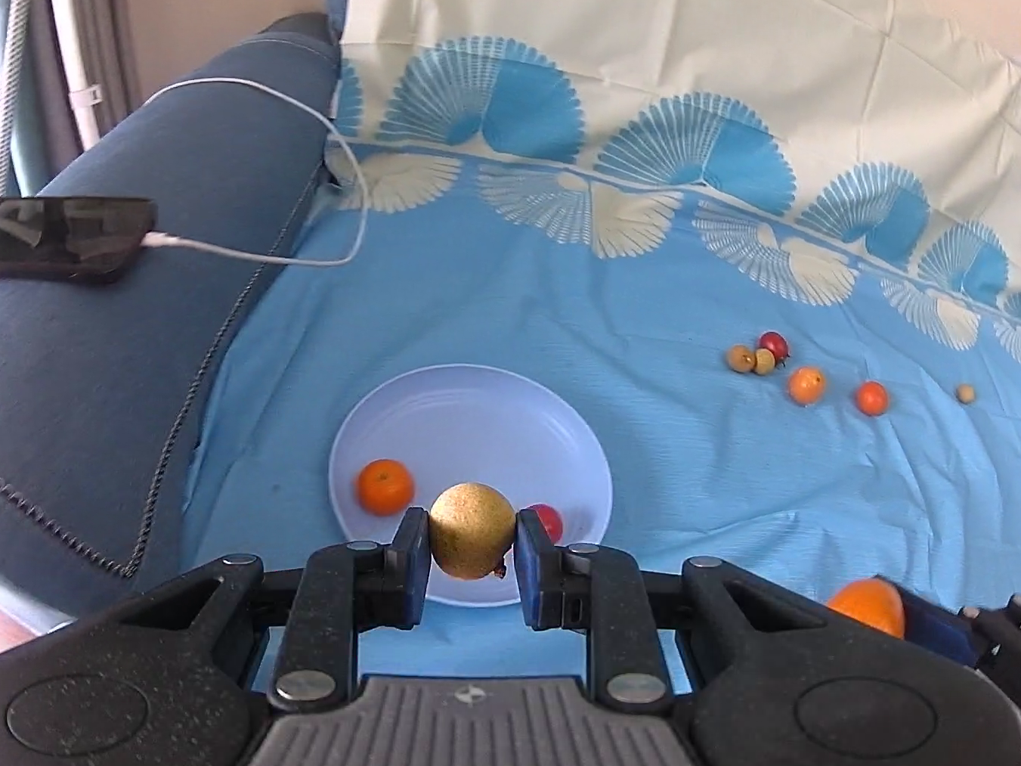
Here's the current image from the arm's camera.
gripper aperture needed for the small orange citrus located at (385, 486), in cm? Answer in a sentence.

Side to side, the width of the small orange citrus located at (385, 486) is about 3.9 cm.

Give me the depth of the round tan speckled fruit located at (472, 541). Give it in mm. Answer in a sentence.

The round tan speckled fruit located at (472, 541) sits 129 mm from the camera.

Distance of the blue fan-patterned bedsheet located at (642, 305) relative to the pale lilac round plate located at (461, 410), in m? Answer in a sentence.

A string stretched from the pale lilac round plate located at (461, 410) to the blue fan-patterned bedsheet located at (642, 305) would measure 0.241 m.

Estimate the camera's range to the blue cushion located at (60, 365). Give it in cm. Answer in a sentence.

The blue cushion located at (60, 365) has a depth from the camera of 24.6 cm.

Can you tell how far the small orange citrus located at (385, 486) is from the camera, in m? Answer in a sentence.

The camera sees the small orange citrus located at (385, 486) at a depth of 0.350 m.

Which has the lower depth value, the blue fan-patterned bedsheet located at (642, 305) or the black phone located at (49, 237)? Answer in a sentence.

Between the black phone located at (49, 237) and the blue fan-patterned bedsheet located at (642, 305), the nearer to the camera turns out to be the black phone.

